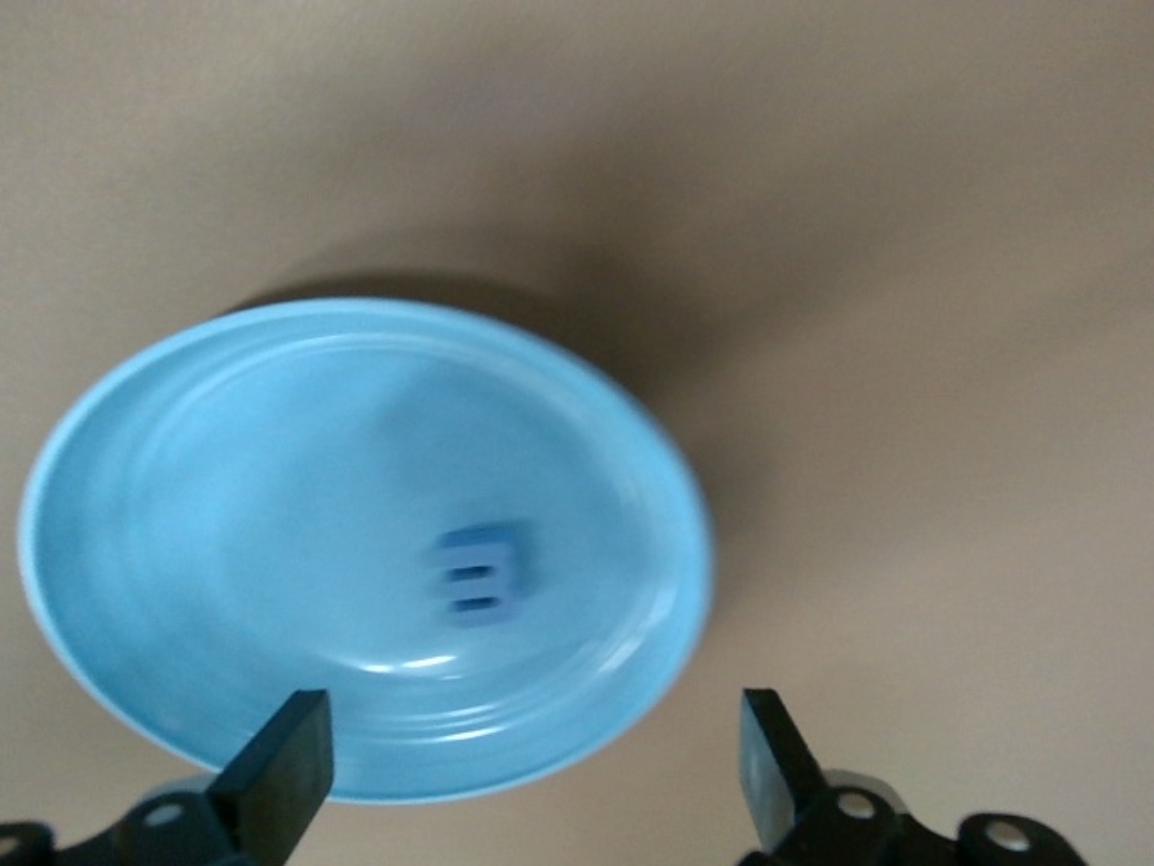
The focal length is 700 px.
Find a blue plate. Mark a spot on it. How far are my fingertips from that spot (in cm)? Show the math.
Where the fingertips would meet: pixel (538, 705), depth: about 16.4 cm
Blue plate: pixel (110, 594), depth: about 21.2 cm
Forward = object depth - fingertip depth = 21.2 - 16.4 = 4.8 cm
Right of the fingertips: about -13.4 cm
Down from the fingertips: about -1.5 cm
Distance = sqrt(forward^2 + right^2 + down^2) = sqrt(4.8^2 + (-13.4)^2 + (-1.5)^2) = 14.3 cm
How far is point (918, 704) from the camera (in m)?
0.30
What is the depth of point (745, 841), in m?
0.34
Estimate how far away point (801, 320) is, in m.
0.21
